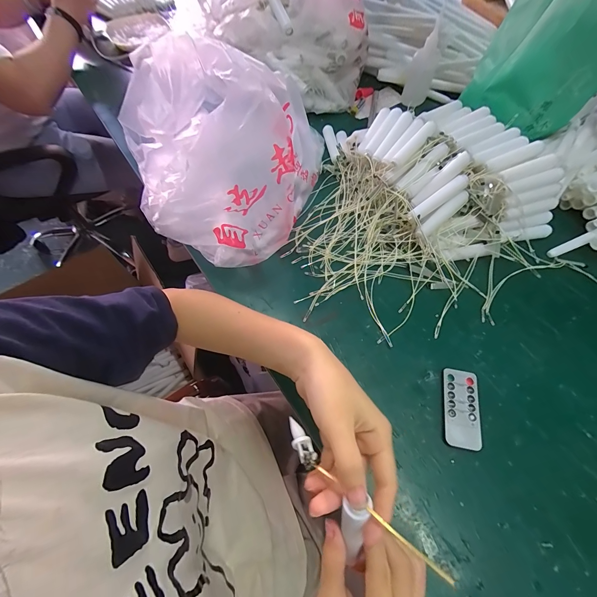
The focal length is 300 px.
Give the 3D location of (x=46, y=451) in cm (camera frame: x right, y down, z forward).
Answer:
(-16.2, 9.8, 19.1)

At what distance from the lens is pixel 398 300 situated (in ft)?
1.323

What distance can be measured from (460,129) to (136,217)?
149.2cm

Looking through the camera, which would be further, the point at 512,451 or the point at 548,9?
the point at 548,9

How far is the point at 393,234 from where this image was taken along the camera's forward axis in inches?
17.06

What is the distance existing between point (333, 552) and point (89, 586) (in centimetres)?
15.5

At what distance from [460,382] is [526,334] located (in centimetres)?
12.3

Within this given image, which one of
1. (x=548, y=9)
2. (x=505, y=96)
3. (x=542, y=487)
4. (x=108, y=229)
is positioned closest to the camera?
(x=542, y=487)

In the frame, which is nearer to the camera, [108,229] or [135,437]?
[135,437]

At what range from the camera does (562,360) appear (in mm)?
368

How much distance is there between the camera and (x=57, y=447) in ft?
0.653

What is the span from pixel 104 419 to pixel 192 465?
0.148 meters

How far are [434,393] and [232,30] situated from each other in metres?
0.697

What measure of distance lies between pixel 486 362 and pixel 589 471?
137 mm

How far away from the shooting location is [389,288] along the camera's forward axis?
0.413m

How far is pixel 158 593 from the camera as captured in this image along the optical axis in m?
0.214

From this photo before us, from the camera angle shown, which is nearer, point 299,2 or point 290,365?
point 290,365

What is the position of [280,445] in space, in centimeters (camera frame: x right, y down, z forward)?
(-3.5, 28.4, 57.5)

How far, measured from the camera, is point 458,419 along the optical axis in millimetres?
329

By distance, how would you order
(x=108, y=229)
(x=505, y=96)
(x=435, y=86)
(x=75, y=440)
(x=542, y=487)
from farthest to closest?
(x=108, y=229), (x=435, y=86), (x=505, y=96), (x=542, y=487), (x=75, y=440)

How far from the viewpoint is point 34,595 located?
0.483 ft

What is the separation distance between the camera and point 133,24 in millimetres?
776

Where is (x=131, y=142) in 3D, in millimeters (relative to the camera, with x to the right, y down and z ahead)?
(-242, -227, 432)
